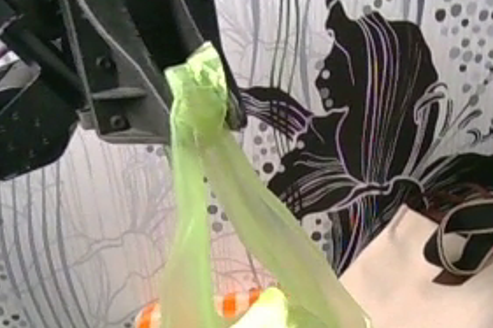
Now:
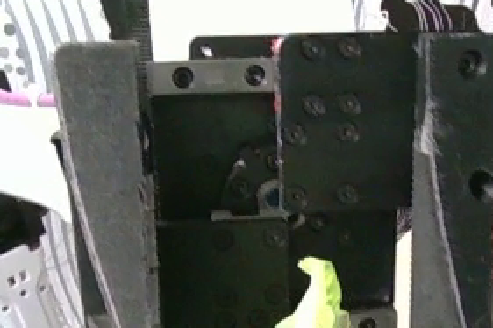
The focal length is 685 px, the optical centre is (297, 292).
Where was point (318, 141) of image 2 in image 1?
moved
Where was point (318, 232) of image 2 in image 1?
moved
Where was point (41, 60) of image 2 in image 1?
out of view
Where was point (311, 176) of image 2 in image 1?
moved
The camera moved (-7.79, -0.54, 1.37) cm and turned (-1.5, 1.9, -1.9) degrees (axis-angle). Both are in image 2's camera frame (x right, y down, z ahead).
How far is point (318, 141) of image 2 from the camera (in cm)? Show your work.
Match in image 1: it moved, so can't triangulate
Estimated depth ~ 17.5 cm
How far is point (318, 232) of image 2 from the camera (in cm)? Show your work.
Match in image 1: it moved, so can't triangulate
Estimated depth ~ 18.5 cm
